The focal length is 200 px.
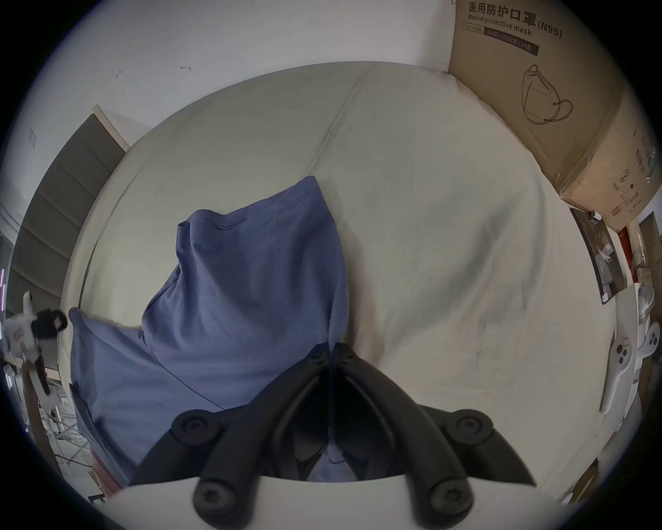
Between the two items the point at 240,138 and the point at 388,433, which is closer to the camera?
the point at 388,433

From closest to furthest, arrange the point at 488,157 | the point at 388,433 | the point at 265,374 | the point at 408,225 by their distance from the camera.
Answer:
the point at 388,433, the point at 265,374, the point at 408,225, the point at 488,157

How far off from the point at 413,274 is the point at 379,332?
48 millimetres

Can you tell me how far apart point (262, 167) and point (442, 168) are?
194 mm

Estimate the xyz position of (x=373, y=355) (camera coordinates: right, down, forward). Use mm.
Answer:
(28, 58, 116)

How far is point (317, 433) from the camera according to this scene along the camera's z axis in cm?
6.9

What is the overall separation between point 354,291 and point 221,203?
164mm

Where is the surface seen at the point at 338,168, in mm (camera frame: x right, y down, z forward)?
(7, -95, 178)

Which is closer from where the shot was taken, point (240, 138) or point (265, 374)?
point (265, 374)

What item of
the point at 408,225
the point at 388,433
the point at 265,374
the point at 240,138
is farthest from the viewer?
the point at 240,138

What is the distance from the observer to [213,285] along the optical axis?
0.449 feet

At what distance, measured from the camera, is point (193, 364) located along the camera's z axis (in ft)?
0.41

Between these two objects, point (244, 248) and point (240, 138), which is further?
point (240, 138)

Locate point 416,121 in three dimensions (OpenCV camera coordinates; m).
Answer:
(0.118, -0.198, 0.206)

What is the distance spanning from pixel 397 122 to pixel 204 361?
1.107ft

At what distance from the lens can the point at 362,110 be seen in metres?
0.23

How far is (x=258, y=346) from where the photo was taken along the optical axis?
0.404ft

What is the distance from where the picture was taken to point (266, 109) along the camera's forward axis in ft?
0.87

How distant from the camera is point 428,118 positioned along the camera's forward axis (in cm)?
21.0

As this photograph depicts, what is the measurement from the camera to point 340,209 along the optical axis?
159 millimetres

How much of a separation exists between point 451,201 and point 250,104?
41.2cm

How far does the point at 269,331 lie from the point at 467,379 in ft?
0.47

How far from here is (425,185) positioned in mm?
161
